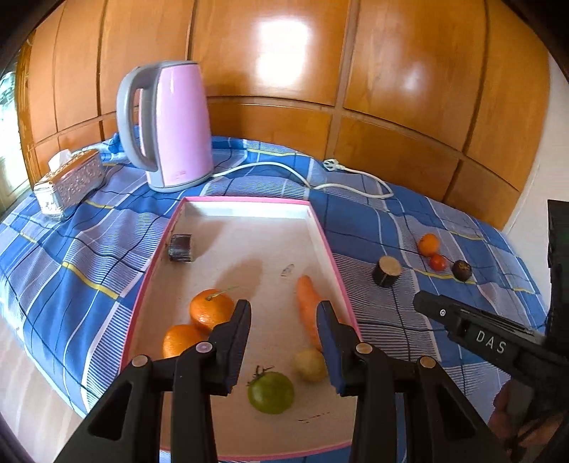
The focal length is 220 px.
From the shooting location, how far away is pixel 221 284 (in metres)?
0.220

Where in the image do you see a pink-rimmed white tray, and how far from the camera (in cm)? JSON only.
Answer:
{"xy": [258, 240], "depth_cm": 27.8}

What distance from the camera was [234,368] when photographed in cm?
7.5

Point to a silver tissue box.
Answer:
(69, 182)

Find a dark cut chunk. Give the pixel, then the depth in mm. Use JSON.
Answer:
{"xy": [181, 248], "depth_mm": 217}

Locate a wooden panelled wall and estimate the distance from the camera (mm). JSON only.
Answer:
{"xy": [356, 71], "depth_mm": 358}

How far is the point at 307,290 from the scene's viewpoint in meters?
0.209

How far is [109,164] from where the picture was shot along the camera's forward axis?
17.45 inches

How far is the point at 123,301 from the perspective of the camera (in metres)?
0.181

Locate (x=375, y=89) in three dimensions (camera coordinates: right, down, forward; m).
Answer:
(0.216, -0.369, 0.378)

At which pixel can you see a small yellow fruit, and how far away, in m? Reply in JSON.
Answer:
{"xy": [310, 364], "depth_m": 0.147}

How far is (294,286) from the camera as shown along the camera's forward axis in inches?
9.11

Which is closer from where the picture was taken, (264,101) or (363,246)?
(363,246)

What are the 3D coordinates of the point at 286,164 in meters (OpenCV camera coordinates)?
(0.010, -0.197, 0.491)

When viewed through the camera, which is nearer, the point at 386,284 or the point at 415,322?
the point at 415,322

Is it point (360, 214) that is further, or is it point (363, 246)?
point (360, 214)

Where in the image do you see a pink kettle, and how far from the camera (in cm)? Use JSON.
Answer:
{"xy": [178, 125], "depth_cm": 29.0}

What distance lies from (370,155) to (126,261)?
1.833 feet

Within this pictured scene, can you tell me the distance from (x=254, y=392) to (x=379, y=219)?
0.334 metres

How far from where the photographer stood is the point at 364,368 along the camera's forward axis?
6.7 centimetres

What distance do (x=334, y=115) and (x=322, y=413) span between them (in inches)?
21.75

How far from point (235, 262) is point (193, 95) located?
290mm

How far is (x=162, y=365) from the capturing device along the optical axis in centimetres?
6.7
